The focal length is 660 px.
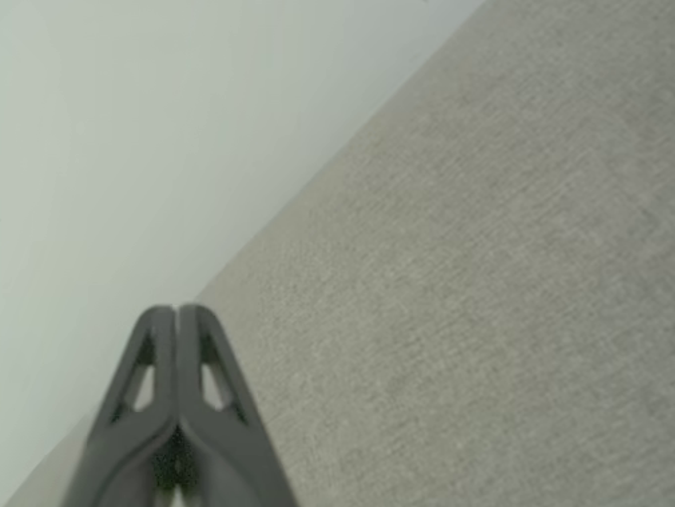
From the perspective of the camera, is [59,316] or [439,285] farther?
[59,316]

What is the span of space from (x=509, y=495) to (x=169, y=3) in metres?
0.477

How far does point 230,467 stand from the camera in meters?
0.071

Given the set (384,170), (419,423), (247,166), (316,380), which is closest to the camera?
(419,423)

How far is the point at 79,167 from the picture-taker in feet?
2.013

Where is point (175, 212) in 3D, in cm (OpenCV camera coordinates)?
(-16.2, -4.4, 65.5)

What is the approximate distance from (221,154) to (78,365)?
0.337 m

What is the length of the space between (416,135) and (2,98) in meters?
0.401

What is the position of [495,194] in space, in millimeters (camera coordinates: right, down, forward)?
(63, -24, 297)

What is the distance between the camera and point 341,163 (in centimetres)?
44.3

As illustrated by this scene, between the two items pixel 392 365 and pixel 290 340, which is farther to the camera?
pixel 290 340

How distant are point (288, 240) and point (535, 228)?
7.65 inches

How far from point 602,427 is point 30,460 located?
33.59 inches

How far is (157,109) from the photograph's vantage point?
1.946 ft

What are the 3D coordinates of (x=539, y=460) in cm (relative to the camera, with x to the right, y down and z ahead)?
(5.9, 6.3, 21.5)

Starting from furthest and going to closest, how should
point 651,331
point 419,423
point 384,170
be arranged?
point 384,170
point 419,423
point 651,331

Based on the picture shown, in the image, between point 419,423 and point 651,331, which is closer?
point 651,331

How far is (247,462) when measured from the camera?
7.2 centimetres

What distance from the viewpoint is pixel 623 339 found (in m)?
0.218

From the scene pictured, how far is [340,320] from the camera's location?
32.8 cm

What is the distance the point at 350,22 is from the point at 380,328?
0.358 m

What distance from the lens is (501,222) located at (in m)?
0.283

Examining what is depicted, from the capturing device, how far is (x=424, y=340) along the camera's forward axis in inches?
10.88
